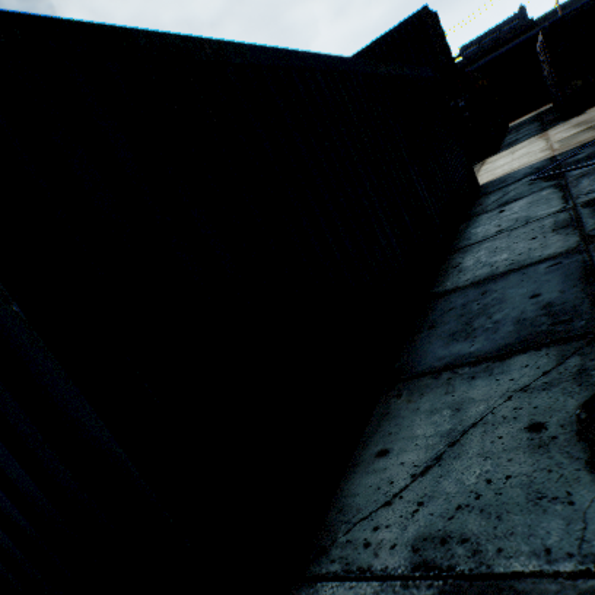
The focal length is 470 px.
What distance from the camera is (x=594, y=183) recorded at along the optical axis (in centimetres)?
691

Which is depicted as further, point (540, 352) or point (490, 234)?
point (490, 234)

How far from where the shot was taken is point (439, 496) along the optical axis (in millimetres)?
2428

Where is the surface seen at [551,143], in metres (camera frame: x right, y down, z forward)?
(6.96, -4.12, 12.81)

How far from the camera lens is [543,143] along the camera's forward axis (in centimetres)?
1368

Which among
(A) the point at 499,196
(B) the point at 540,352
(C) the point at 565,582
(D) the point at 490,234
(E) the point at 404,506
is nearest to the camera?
(C) the point at 565,582

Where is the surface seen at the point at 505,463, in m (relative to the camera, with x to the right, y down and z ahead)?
(1.15, 0.91, 2.42)

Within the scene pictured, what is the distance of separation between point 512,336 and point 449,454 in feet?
4.80

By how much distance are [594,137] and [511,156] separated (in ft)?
13.5

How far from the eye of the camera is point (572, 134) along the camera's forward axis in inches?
491

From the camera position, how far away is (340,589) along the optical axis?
2.16 meters

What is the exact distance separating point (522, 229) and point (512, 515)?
529cm

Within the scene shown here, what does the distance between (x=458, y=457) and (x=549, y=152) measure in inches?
448

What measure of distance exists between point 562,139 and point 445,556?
13.5m

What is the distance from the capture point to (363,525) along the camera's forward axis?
251 cm

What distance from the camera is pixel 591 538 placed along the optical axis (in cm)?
177

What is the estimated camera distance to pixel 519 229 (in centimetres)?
656

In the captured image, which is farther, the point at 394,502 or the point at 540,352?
the point at 540,352

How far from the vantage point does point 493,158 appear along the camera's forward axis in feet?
54.1

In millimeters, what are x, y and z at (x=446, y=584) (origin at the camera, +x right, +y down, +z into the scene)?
(663, 1265, 1902)

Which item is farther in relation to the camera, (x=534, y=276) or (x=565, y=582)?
(x=534, y=276)

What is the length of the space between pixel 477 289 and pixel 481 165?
12606 millimetres

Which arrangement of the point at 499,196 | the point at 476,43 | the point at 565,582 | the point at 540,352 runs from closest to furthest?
the point at 565,582 < the point at 540,352 < the point at 499,196 < the point at 476,43
